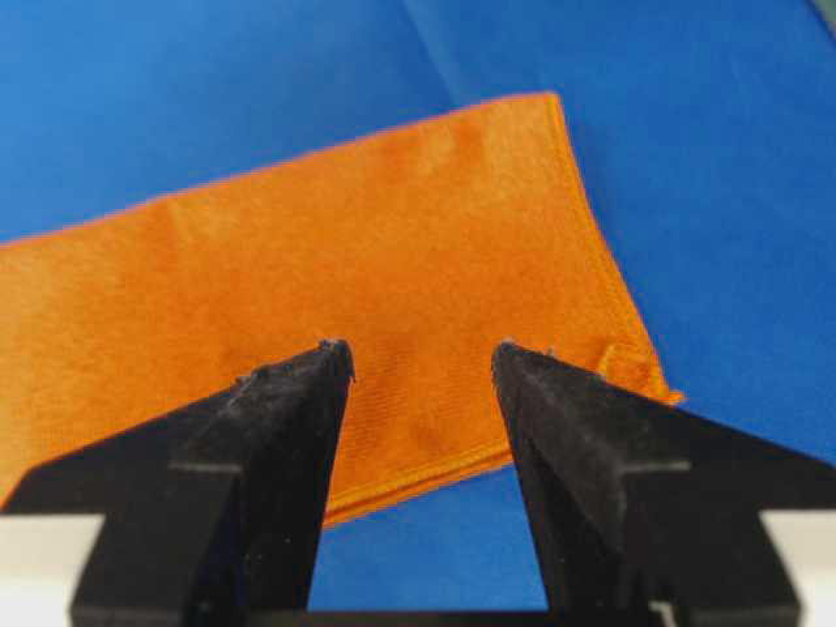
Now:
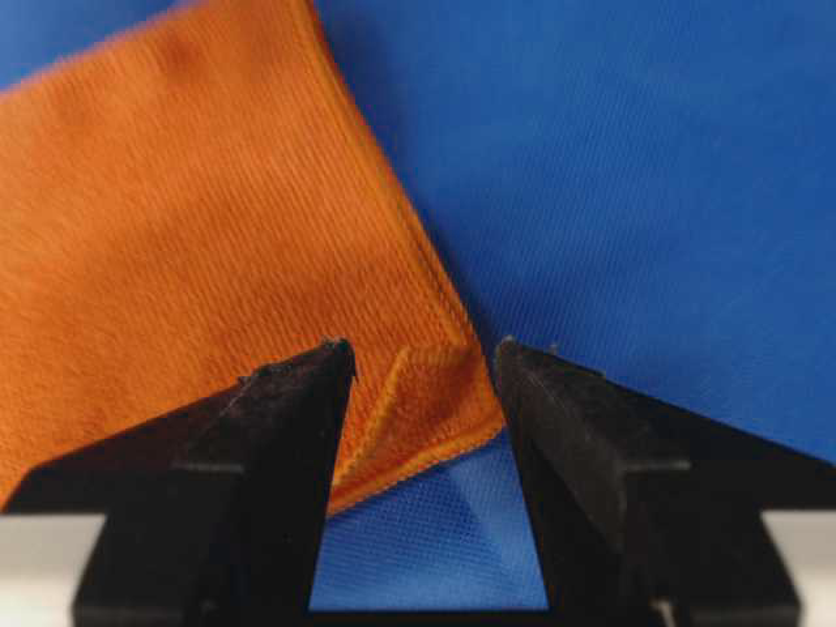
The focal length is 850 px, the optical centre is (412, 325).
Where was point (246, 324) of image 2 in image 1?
[493, 319]
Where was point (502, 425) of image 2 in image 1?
hidden
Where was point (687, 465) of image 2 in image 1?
on the gripper
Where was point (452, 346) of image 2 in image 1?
[636, 356]
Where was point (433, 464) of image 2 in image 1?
hidden
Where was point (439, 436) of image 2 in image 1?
hidden
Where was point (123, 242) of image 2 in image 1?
[414, 251]
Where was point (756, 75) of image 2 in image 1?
out of view
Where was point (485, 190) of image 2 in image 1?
[662, 260]
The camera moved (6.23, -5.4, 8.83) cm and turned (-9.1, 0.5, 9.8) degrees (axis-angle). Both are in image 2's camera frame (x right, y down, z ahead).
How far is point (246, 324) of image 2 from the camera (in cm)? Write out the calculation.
Same point in image 1: (493, 319)
Lens distortion: small
Corrected for the turn = (493, 319) rotated by (9.1, -0.5, -9.8) degrees = (473, 170)
Disparity in x = 473 - 246 = 227 px
Pixels from centre = 473 - 412 = 61 px
Depth = (focal length * move right - pixels from centre * move ahead) / disparity = (850 * 6.23 - 61 * 8.83) / 227 = (5295.5 - 538.63) / 227 = 4756.87 / 227 = 21.0 cm
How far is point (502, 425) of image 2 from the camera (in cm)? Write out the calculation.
Same point in image 1: hidden, so can't triangulate
Estimated depth: about 20.0 cm
